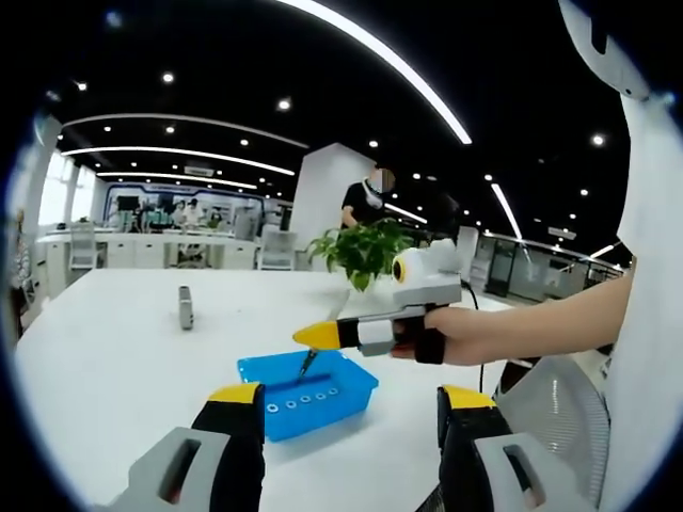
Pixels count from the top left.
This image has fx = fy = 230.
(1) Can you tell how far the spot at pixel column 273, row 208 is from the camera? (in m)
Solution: It's roughly 5.07 m from the lens.
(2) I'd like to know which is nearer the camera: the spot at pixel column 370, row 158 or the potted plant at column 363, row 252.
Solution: The potted plant at column 363, row 252 is nearer.
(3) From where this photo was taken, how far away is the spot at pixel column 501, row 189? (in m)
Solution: It's 2.97 m away.
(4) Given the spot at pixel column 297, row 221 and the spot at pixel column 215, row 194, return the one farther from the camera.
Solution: The spot at pixel column 215, row 194 is further.
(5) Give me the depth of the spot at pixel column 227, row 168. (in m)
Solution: Close to 4.35 m.
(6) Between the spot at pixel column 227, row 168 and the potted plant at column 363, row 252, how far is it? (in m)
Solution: My estimate is 5.42 m.
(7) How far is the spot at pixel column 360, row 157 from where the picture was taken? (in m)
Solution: 3.21 m.
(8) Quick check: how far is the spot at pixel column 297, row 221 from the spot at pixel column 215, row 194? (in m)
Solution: Roughly 2.74 m in a straight line.
